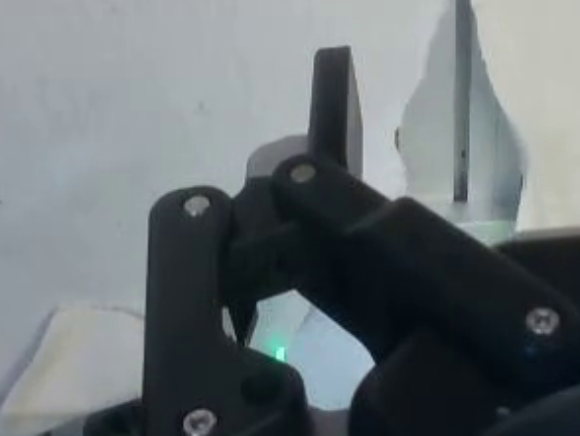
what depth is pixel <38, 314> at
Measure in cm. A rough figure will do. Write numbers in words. seventy-five centimetres
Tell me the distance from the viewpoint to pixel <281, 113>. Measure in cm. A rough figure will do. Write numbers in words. sixty-five centimetres
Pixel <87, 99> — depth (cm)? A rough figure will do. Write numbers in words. sixty-four centimetres
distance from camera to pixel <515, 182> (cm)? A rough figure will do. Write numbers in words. sixty-eight centimetres
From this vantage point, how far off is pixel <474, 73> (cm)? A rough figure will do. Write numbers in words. sixty-three centimetres
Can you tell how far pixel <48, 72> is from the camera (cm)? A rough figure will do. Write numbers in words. sixty-three centimetres
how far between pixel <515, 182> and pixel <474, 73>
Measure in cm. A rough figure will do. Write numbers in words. eight centimetres
